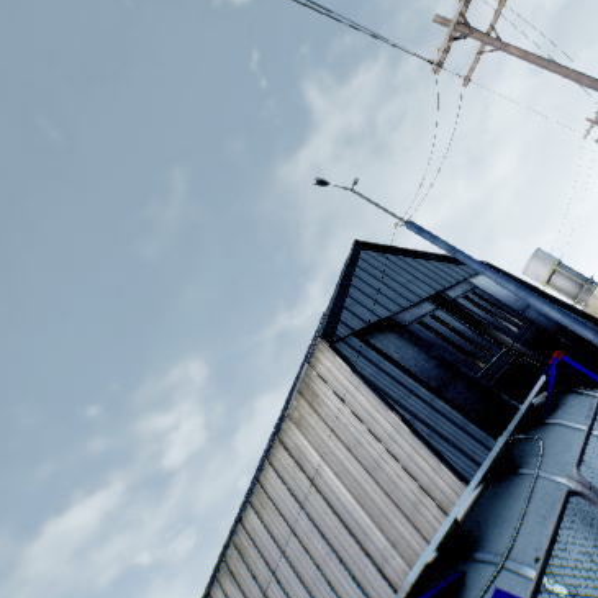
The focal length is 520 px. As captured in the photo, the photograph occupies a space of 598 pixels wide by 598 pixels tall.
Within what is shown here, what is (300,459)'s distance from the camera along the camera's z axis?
24.3 meters

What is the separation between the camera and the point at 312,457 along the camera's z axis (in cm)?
2373

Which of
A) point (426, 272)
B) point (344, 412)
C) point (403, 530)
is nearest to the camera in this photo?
point (403, 530)

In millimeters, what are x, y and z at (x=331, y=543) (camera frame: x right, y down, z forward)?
(1636, 10239, 23115)

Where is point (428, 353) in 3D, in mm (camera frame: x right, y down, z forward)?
(6796, 2734, 26401)

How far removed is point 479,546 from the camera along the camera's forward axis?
506 cm

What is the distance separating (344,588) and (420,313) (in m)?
13.4

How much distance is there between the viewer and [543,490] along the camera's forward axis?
573 centimetres

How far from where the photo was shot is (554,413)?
24.7 feet

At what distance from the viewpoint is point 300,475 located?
24.4 m

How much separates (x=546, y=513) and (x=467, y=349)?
876 inches

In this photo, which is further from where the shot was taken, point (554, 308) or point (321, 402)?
point (321, 402)

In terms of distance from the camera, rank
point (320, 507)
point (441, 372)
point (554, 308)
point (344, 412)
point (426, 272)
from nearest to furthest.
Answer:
point (554, 308)
point (344, 412)
point (320, 507)
point (441, 372)
point (426, 272)

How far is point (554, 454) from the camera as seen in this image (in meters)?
6.41

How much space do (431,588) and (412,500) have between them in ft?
52.0

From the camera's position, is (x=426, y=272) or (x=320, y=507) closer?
(x=320, y=507)

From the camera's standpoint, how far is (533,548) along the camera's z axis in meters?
4.90

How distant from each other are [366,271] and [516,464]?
83.1 ft

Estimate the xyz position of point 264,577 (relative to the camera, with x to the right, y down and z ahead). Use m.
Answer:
(-1.31, 13.27, 26.97)

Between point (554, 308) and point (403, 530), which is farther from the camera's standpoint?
point (403, 530)

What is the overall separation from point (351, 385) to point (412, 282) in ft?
41.5

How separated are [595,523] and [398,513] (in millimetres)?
15874

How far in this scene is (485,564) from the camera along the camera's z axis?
15.7ft
